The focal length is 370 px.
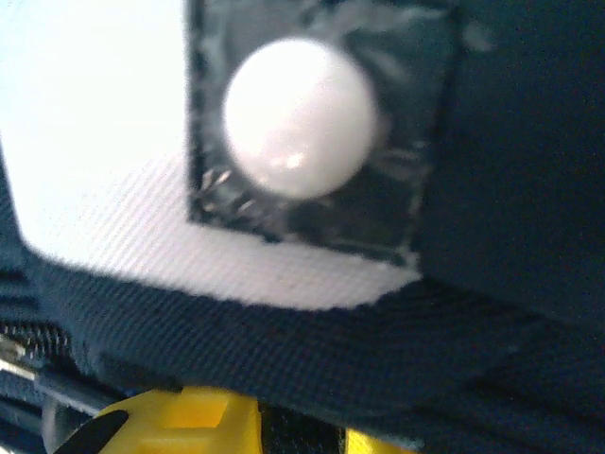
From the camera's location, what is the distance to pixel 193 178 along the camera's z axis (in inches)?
2.24

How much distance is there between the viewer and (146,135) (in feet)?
0.18

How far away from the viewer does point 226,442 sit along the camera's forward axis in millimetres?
57

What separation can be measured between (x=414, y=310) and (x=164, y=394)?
1.91 inches

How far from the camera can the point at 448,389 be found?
2.21 inches

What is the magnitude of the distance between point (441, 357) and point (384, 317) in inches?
0.42

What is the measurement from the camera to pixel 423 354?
0.06m

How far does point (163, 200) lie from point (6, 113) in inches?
1.20

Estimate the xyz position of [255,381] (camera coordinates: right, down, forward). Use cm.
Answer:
(-0.8, 2.5, 6.1)

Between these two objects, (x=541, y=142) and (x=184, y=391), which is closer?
(x=541, y=142)

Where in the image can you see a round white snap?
[301,117]

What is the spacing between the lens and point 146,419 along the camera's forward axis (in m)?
0.06

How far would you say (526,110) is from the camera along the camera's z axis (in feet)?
0.15

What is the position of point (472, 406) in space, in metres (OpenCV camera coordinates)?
(0.027, 0.027, 0.058)

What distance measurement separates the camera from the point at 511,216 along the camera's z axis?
4.9cm

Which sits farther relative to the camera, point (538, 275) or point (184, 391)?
point (184, 391)

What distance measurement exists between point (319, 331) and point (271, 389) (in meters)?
0.01
